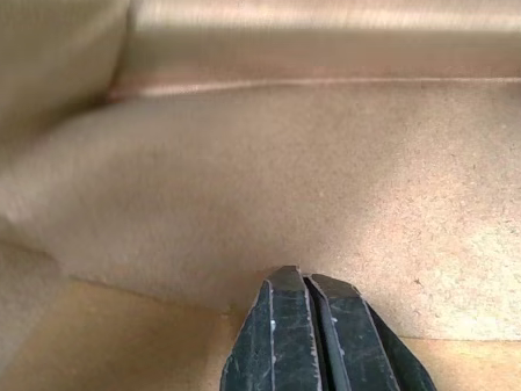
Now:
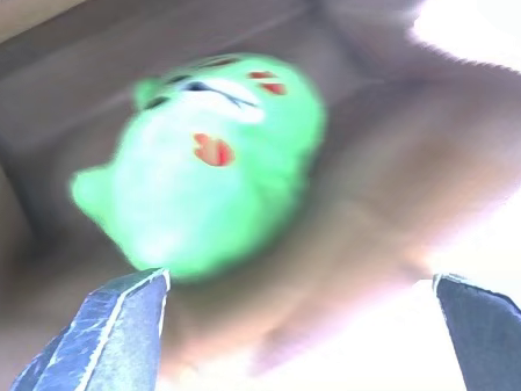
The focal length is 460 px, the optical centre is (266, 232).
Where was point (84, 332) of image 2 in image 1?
on the gripper
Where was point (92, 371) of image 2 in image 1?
on the gripper
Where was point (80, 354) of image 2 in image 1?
on the gripper
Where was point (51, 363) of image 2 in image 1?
on the gripper
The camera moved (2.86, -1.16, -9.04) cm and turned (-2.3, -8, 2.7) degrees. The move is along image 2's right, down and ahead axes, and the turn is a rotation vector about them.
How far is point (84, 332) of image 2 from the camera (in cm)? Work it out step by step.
In image 1: it moves with the camera, so can't triangulate
Depth by eye ≈ 7.2 cm
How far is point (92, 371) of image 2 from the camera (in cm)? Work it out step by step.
In image 1: it moves with the camera, so can't triangulate
Depth by eye ≈ 6.4 cm
